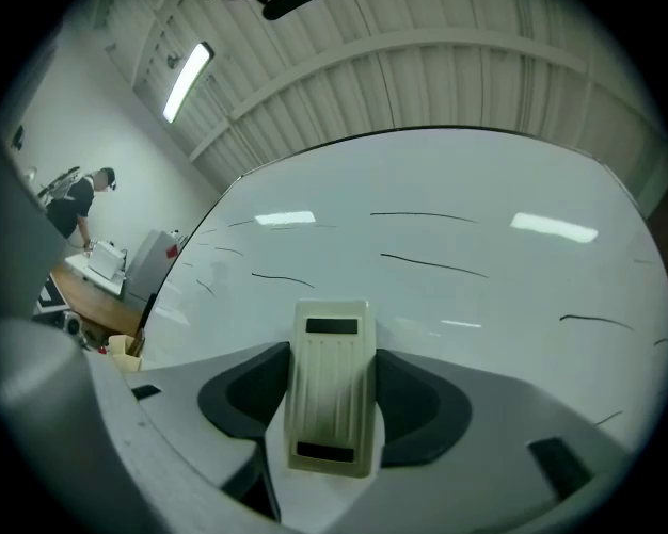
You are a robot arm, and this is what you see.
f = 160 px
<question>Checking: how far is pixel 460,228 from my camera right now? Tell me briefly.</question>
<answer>Pixel 460,228 lies at roughly 12.6 cm from the camera.</answer>
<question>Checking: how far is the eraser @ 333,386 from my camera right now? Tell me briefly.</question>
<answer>The eraser @ 333,386 lies at roughly 7.7 cm from the camera.</answer>
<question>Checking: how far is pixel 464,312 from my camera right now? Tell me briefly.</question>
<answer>Pixel 464,312 lies at roughly 9.3 cm from the camera.</answer>
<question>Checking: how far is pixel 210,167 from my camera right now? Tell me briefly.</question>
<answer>Pixel 210,167 lies at roughly 200.6 cm from the camera.</answer>
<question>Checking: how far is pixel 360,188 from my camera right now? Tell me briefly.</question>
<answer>Pixel 360,188 lies at roughly 21.3 cm from the camera.</answer>
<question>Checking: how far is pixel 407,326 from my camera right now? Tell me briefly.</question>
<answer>Pixel 407,326 lies at roughly 10.6 cm from the camera.</answer>
